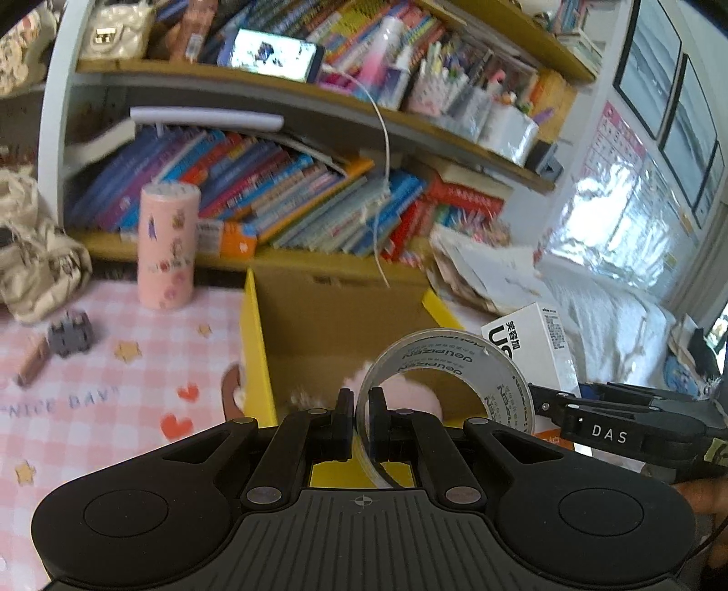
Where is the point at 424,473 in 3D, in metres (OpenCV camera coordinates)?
(0.014, 0.036, 0.071)

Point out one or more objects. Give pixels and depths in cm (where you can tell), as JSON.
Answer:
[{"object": "white cable", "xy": [387, 155]}, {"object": "worktop", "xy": [114, 364], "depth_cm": 31.1}]

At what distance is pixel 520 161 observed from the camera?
0.566 meters

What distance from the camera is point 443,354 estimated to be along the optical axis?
162mm

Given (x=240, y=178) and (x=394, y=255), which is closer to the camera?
(x=240, y=178)

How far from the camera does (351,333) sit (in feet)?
1.460

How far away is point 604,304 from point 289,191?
131.1 cm

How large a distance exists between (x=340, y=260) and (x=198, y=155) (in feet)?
1.050

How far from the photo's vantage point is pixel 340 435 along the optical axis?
9.7 cm

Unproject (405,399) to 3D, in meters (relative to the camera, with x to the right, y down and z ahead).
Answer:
(0.039, 0.083, 0.323)

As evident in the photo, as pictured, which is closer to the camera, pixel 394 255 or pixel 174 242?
pixel 174 242

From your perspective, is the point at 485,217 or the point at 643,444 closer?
the point at 643,444

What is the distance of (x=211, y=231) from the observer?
1.595ft

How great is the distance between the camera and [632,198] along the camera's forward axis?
1.194 metres

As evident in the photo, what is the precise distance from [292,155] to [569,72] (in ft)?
2.032

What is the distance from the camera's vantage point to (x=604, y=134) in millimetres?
915

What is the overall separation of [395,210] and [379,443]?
594mm

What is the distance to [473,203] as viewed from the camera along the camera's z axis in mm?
690
